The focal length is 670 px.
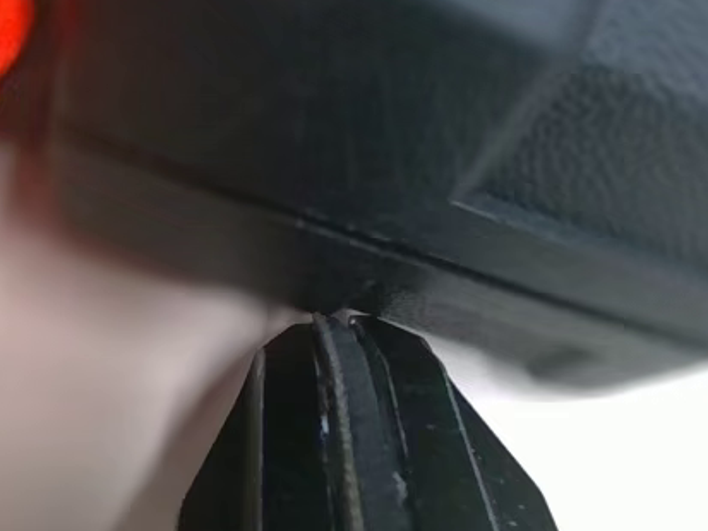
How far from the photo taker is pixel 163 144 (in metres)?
0.06

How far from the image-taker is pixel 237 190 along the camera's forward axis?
6.4 centimetres

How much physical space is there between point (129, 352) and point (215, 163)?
0.04 meters

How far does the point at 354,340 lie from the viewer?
7.5cm

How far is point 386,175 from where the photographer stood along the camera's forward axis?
61 millimetres

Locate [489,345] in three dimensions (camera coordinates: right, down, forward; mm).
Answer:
(18, 11, 95)

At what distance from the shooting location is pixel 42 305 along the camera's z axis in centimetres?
8.4

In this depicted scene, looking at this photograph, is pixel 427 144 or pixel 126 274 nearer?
pixel 427 144

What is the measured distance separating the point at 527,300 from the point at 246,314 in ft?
0.12

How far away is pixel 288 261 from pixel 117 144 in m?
0.02

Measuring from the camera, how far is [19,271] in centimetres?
8.5

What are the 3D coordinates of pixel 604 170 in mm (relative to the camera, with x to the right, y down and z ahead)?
(22, -8, 61)

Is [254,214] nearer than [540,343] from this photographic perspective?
Yes

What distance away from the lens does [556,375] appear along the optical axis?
0.10m

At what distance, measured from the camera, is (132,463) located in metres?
0.08

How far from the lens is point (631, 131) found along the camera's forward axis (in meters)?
0.06

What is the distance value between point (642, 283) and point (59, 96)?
0.196 ft

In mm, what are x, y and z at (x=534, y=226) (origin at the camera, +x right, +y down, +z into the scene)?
(17, -4, 65)

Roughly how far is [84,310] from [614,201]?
0.07 m

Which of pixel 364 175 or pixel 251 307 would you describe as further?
pixel 251 307
